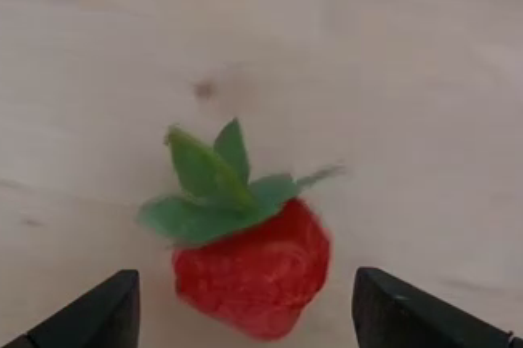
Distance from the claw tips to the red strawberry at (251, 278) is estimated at 0.012 m.
